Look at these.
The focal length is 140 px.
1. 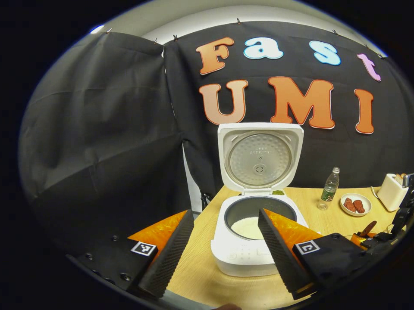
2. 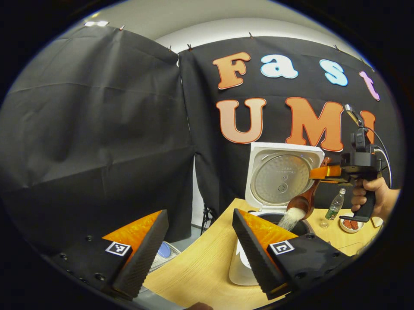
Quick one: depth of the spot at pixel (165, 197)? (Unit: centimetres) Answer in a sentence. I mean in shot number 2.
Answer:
The distance between the camera and the spot at pixel (165, 197) comes out to 84.2 cm.
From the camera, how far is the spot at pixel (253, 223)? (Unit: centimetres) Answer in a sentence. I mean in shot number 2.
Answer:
From where the picture was taken, the spot at pixel (253, 223) is about 10.9 cm away.
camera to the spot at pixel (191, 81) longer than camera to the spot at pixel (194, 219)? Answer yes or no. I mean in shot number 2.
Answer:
No.
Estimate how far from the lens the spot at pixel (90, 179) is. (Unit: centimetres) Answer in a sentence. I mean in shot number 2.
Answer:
The distance between the lens and the spot at pixel (90, 179) is 41.2 cm.
